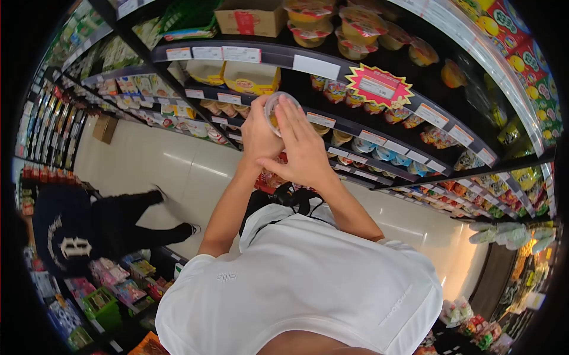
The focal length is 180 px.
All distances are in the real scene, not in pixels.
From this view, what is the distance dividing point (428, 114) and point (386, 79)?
13.9 cm

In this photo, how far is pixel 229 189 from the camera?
1.156 ft

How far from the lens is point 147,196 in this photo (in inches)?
42.11

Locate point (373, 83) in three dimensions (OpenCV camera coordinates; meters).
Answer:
(0.170, -0.196, 0.313)

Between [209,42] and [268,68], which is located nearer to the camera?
[209,42]

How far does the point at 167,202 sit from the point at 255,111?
144.0cm

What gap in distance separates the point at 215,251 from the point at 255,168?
193 mm

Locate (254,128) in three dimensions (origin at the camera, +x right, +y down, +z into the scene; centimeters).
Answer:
(-6.1, -8.5, 29.7)

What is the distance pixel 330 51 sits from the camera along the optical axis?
0.308 meters

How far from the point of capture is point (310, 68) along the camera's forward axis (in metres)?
0.325

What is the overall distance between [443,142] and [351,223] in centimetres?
49.8

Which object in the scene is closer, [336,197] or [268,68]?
[336,197]

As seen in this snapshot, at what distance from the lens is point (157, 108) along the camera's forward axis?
37.22 inches

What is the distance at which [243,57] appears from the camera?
33.2 cm

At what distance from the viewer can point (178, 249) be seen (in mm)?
1253

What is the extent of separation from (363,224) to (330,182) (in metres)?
0.136

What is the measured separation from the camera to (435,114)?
0.307 m

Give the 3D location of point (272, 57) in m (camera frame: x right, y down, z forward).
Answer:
(-0.039, -0.256, 0.323)

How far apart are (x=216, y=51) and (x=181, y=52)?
0.117 m

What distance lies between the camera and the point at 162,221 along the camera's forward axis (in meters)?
1.156
